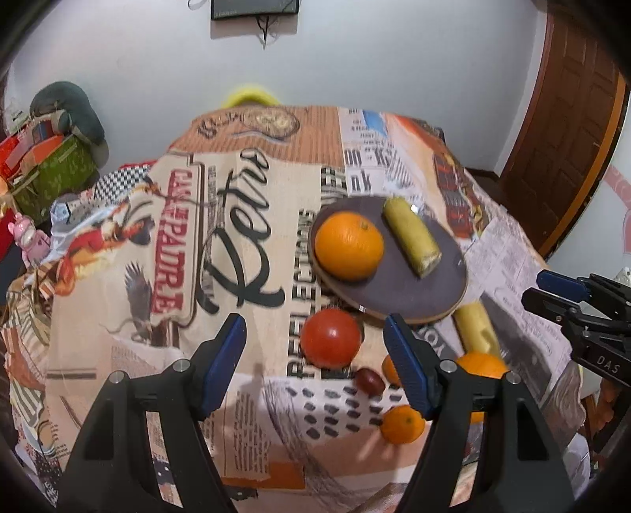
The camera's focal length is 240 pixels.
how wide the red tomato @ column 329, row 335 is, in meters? About 0.047 m.
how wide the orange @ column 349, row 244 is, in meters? About 0.065 m.
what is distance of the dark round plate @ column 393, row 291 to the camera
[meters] About 0.241 m.
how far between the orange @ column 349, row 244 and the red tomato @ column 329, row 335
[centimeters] About 8.1 cm.
